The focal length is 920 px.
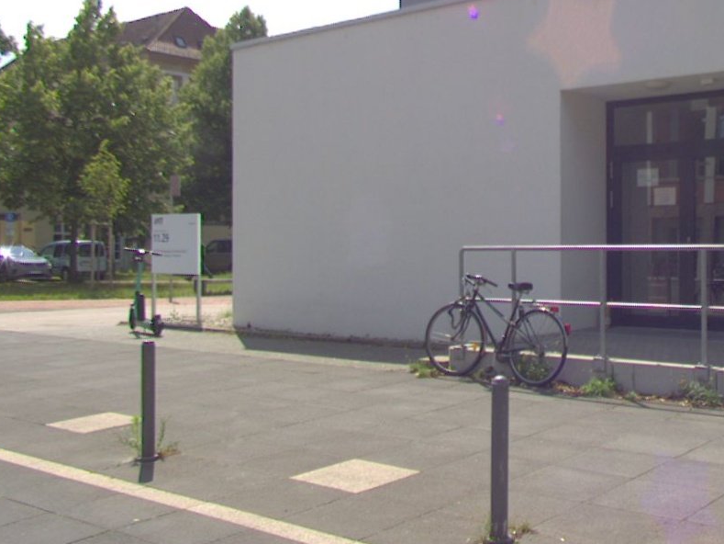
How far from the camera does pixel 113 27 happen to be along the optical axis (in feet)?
113

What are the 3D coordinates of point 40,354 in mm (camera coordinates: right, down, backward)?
(-4189, 1037, -13226)

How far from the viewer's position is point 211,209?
5097 cm

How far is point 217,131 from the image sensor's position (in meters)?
52.5

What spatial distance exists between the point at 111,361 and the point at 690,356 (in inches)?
282

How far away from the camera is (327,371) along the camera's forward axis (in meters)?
10.4

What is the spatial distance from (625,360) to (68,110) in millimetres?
26991

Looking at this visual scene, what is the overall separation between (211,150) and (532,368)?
147ft

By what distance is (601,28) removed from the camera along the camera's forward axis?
10.2 meters

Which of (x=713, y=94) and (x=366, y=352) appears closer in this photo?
(x=713, y=94)

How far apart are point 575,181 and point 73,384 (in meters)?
5.91

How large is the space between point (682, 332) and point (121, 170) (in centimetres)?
2585

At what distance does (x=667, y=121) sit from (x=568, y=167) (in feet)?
8.90

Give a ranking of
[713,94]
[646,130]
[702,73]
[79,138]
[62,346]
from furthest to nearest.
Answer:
1. [79,138]
2. [62,346]
3. [646,130]
4. [713,94]
5. [702,73]

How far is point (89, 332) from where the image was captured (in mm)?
16069

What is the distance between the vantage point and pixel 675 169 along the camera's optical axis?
501 inches

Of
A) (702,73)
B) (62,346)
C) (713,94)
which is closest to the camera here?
(702,73)

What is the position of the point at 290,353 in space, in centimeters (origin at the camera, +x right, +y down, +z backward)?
(-86, 100, -1209)

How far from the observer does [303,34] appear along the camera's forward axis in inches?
542

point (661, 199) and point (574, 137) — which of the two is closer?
point (574, 137)

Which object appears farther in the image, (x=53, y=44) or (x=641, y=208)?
(x=53, y=44)

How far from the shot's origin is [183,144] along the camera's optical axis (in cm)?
3315

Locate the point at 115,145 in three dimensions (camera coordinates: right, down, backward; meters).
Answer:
(-8.29, -4.25, -33.24)
